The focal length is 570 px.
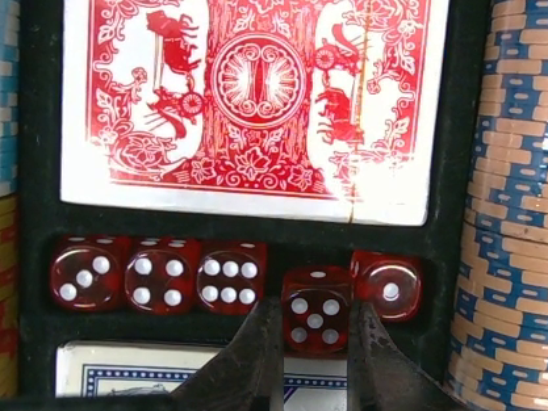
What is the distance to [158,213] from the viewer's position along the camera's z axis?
0.14 metres

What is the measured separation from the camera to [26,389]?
14.7cm

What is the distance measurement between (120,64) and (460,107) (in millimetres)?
83

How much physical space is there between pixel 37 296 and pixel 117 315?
20 mm

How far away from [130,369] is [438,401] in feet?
0.30

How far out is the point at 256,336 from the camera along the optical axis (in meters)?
0.11

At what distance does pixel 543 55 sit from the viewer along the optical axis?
122mm

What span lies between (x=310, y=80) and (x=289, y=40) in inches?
0.42

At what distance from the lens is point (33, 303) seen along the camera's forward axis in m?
0.14

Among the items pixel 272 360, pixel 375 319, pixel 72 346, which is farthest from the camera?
pixel 72 346

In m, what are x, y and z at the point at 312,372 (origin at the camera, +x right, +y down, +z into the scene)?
(0.010, 0.044, 0.149)

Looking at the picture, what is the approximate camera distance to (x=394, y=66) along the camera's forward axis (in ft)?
0.45

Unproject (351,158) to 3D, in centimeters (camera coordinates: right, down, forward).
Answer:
(2.0, -1.2, 14.1)

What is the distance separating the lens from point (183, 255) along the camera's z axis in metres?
0.14

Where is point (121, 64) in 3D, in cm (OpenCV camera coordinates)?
(-3.5, -3.3, 13.7)

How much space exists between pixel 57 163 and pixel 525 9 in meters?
0.11

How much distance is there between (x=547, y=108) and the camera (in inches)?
4.82

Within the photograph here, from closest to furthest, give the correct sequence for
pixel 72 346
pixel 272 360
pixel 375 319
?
pixel 272 360 < pixel 375 319 < pixel 72 346

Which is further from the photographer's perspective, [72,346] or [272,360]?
[72,346]

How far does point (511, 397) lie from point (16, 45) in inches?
5.56

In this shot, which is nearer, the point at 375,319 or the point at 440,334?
the point at 375,319

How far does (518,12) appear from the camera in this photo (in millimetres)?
126

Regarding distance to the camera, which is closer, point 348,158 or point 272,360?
point 272,360
